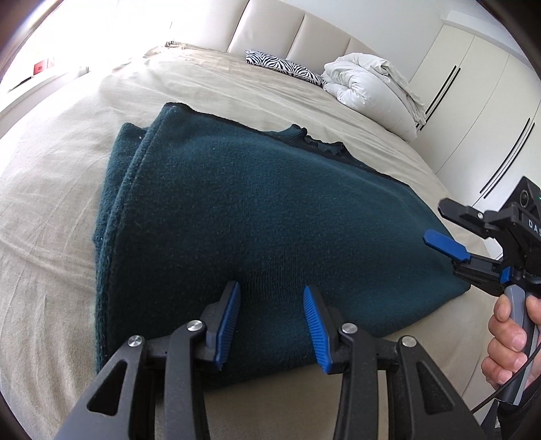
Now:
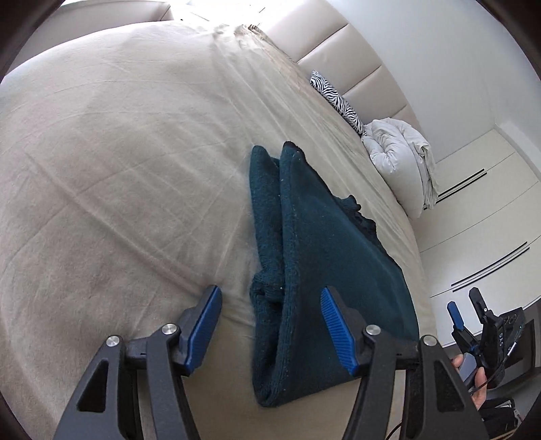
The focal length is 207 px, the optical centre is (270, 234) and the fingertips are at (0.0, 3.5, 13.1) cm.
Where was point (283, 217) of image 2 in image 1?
[129, 168]
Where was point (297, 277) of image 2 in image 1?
[118, 220]
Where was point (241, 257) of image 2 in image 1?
[90, 225]
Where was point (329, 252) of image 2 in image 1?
[221, 183]
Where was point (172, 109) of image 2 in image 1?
[55, 143]
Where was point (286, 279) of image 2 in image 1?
[106, 227]
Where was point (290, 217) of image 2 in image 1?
[136, 164]
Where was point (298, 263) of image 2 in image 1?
[127, 205]
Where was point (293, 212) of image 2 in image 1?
[142, 158]
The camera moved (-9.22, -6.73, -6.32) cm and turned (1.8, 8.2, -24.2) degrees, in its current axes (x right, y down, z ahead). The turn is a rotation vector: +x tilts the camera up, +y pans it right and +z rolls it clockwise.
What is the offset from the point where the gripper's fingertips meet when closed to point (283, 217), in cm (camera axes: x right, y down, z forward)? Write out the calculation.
Match in image 1: (129, 168)
Lens distortion: too large to triangulate
Estimated depth: about 16.4 cm
Right of the camera = (x - centre x) * depth / focal length = (283 - 270) * 16.4 / 207 = 1.0 cm
Down from the camera = (y - centre y) * depth / focal length = (217 - 234) * 16.4 / 207 = -1.3 cm
Offset = (right, down, depth) - fingertips = (1.0, -1.3, 16.4) - (0.0, 3.5, 13.1) = (1.0, -4.8, 3.3) cm
Between the fingers? no
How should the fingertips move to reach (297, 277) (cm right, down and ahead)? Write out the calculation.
Match in image 1: (118, 220)
Lens distortion: too large to triangulate
Estimated depth: about 13.8 cm
Right of the camera = (x - centre x) * depth / focal length = (297 - 270) * 13.8 / 207 = 1.8 cm
Down from the camera = (y - centre y) * depth / focal length = (277 - 234) * 13.8 / 207 = 2.9 cm
Offset = (right, down, depth) - fingertips = (1.8, 2.9, 13.8) - (0.0, 3.5, 13.1) = (1.8, -0.6, 0.7) cm
Between the fingers? maybe
